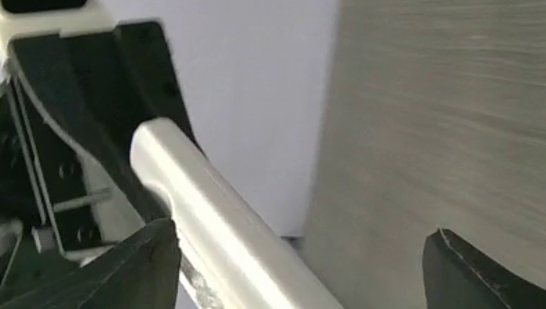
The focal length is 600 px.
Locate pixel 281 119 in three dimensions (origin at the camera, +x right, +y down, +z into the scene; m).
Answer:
(0.014, -0.047, 0.803)

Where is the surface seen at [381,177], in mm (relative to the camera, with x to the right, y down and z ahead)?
(104, 22, 563)

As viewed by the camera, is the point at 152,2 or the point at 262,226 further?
the point at 152,2

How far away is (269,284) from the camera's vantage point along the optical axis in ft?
0.554

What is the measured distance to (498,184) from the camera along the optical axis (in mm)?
399

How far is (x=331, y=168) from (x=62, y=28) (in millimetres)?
426

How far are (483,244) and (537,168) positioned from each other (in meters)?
0.074

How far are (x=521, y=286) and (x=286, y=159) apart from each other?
721 millimetres

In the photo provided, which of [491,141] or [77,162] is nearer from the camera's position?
[77,162]

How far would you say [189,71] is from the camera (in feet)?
2.484

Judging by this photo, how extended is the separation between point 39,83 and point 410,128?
33.9 centimetres

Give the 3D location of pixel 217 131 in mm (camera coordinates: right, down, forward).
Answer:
(-71, -29, 787)

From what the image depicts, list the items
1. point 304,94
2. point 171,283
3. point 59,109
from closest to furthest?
point 171,283 → point 59,109 → point 304,94

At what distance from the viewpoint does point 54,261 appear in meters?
0.361

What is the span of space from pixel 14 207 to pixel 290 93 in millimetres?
480

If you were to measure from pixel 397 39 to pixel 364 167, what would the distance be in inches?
5.20

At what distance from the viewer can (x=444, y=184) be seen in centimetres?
46.0

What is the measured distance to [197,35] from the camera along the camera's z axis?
748 millimetres

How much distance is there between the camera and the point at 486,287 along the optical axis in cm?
9.8

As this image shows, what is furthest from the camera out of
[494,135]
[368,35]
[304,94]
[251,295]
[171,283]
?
[304,94]

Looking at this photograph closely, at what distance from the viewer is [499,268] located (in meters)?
0.109

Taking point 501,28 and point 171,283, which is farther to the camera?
point 501,28

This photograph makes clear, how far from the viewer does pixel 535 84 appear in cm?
37.1
